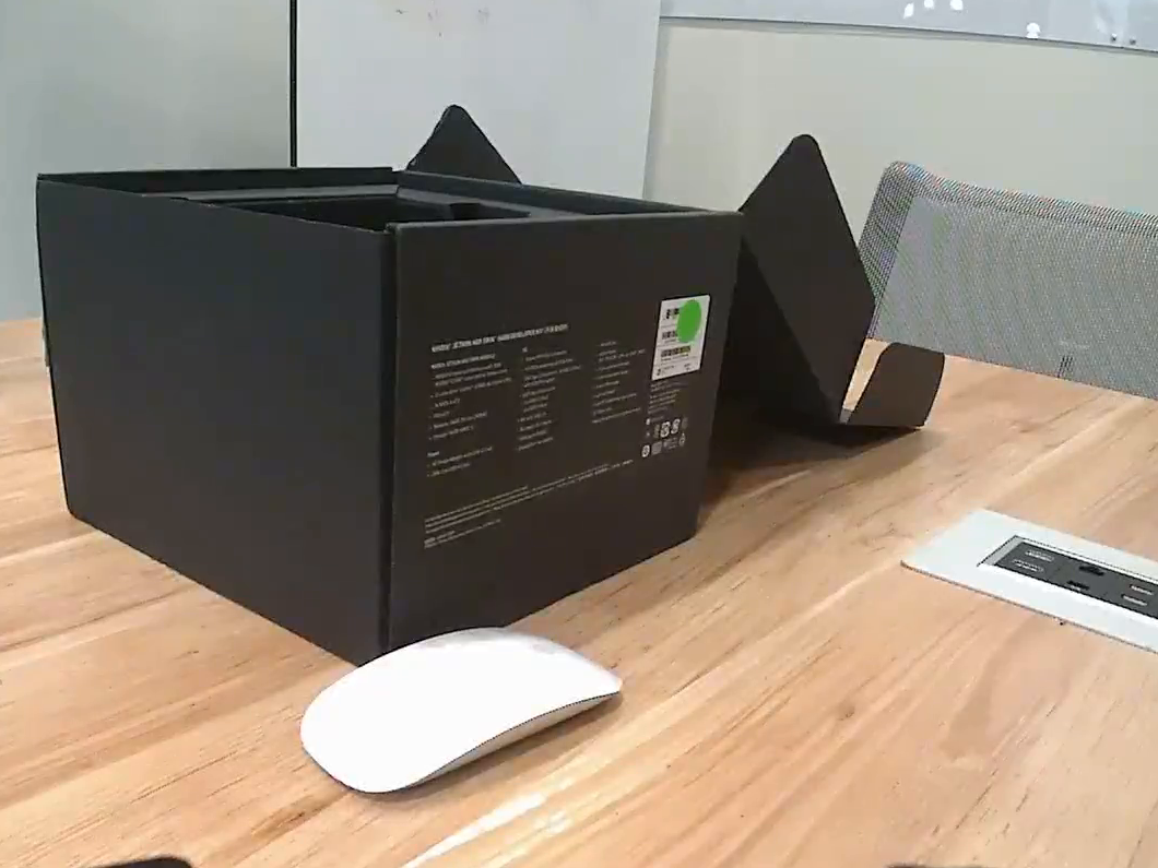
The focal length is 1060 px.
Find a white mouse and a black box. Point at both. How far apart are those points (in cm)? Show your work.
White mouse: pixel (408, 718), depth ≈ 32.6 cm
Black box: pixel (398, 409), depth ≈ 33.3 cm
Gap across the image ≈ 9.7 cm
Depth gap = 33.3 - 32.6 = 0.7 cm
Straight-line distance = √(gap across the image² + depth gap²) = √(9.7² + 0.7²) = 9.7 cm
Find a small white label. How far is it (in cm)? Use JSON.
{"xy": [680, 327], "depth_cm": 44.5}
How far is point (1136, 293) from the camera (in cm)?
99.8
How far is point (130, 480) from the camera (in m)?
0.449
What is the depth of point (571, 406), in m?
0.403
